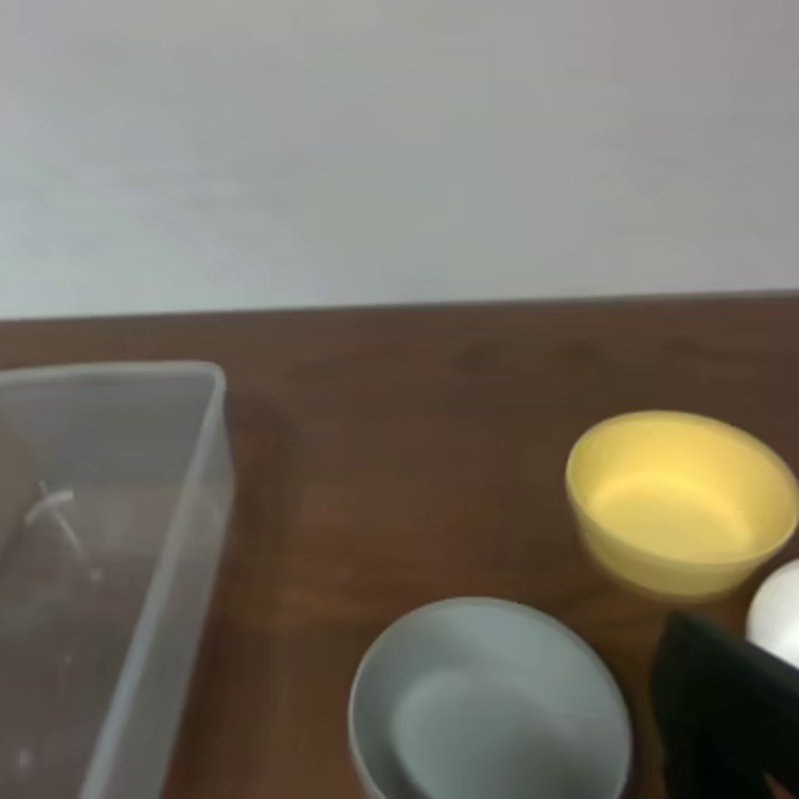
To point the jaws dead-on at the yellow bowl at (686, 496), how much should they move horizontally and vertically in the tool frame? Right by 0.238 meters, then down by 0.168 meters
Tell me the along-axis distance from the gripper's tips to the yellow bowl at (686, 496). About 0.306 meters
